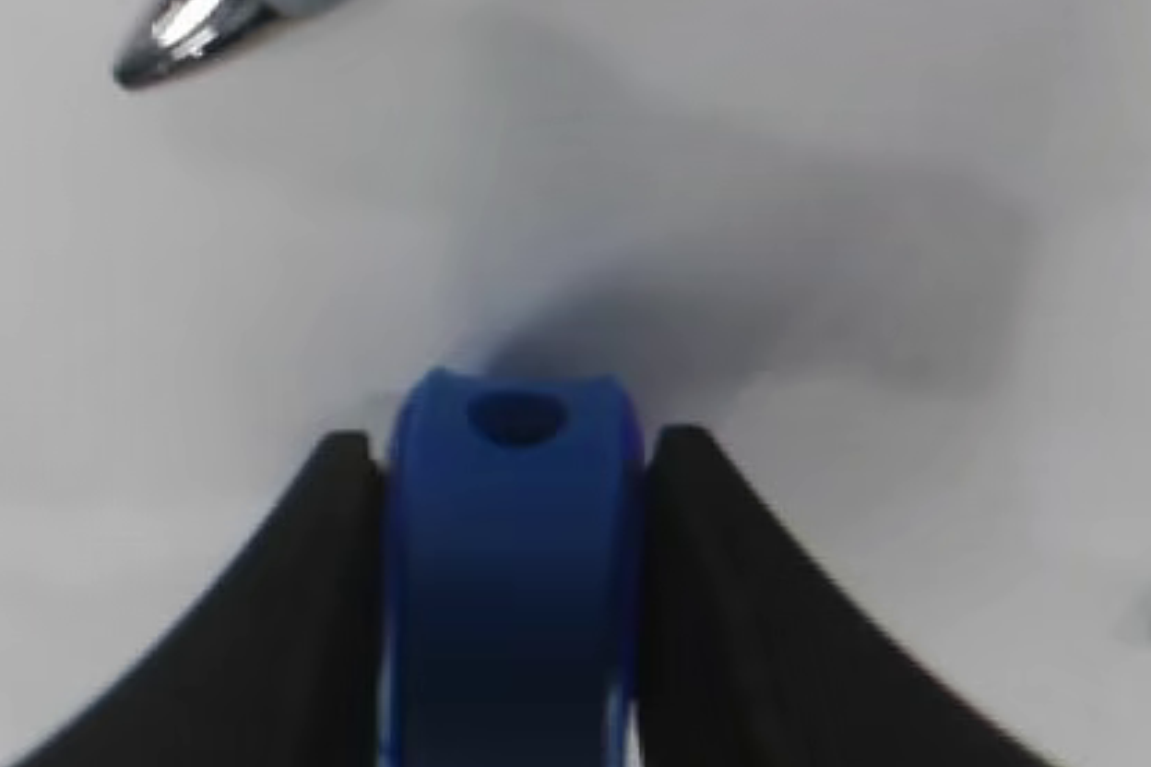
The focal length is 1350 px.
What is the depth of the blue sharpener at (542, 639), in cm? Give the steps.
Real size ≈ 1.9 cm
Opposite edges: (381, 633), (636, 643)
Apparent size = sqrt((636 - 381)^2 + (643 - 633)^2) = 255 px
Distance = focal length * real size / apparent size = 1350 * 1.9 / 255 = 10.1 cm
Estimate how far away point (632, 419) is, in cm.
11.1
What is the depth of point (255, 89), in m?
0.117
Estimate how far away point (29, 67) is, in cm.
11.9
